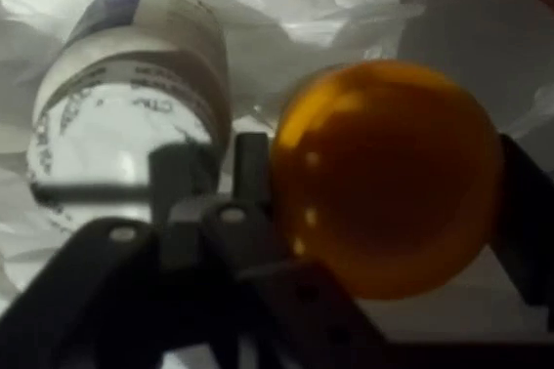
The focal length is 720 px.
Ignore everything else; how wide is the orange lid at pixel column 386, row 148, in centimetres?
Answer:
I'd say 4.6 cm.
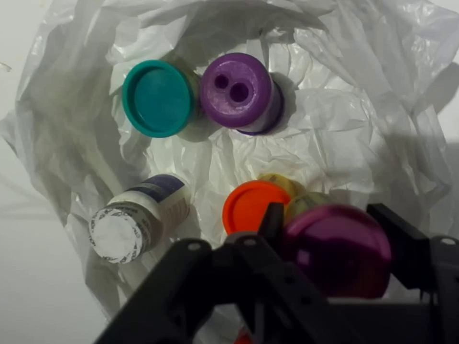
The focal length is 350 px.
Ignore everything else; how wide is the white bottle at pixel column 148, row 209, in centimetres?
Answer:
I'd say 4.1 cm.
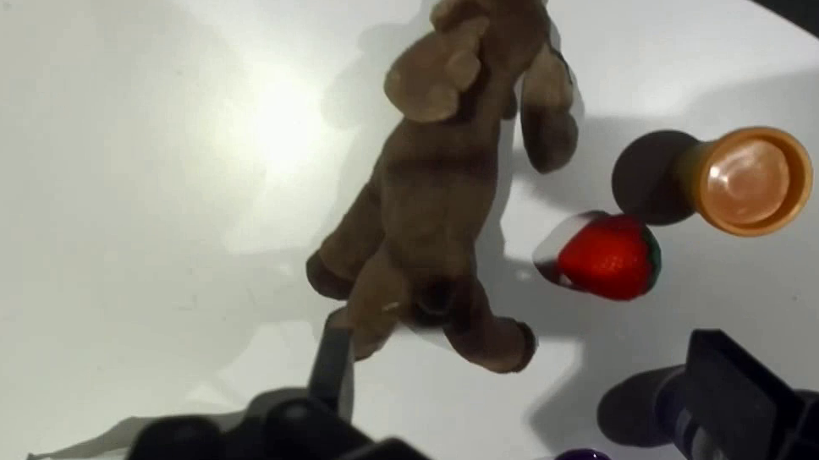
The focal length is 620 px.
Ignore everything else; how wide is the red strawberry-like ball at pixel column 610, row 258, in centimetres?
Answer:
I'd say 4.5 cm.
